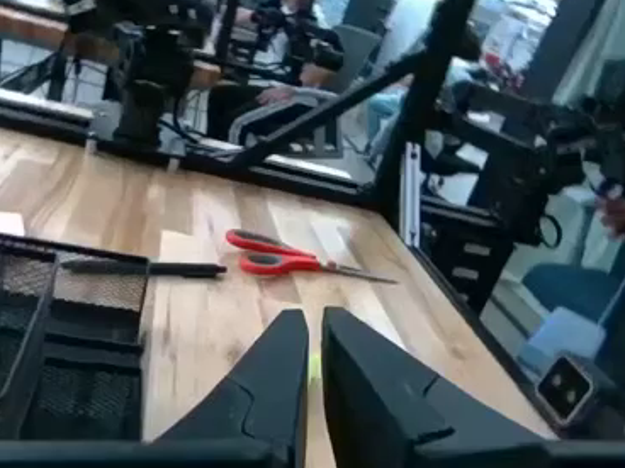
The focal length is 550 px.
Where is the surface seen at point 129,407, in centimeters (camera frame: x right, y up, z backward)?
(-10.2, -9.7, -29.8)

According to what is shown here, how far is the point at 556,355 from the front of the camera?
479mm

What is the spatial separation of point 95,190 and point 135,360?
1.114 feet

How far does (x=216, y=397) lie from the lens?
2.69 inches

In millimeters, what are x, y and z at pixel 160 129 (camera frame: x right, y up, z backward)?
(-204, 139, -721)

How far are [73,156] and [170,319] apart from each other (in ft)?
1.112

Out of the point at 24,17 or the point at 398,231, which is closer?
the point at 398,231

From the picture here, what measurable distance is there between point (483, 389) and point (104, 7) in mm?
504

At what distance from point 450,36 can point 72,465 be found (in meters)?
0.766

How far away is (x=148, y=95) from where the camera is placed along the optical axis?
2.280ft

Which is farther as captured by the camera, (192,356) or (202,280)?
(202,280)

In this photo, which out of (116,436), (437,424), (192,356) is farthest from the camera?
(192,356)

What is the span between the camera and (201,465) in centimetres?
3.5

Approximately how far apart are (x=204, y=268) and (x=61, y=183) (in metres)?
0.207

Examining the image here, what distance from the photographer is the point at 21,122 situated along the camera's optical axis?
26.68 inches

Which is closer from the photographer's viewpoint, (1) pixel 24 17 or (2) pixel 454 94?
(2) pixel 454 94

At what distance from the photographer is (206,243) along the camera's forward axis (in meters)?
0.553

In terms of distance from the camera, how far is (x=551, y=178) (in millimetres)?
862

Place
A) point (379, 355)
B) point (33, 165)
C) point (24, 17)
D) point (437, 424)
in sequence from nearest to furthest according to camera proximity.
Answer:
point (437, 424)
point (379, 355)
point (33, 165)
point (24, 17)

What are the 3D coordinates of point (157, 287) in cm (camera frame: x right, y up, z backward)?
(-13.1, -4.5, -45.2)

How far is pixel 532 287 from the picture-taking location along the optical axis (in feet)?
5.914

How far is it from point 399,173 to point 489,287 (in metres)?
0.263

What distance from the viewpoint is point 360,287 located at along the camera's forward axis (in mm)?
574
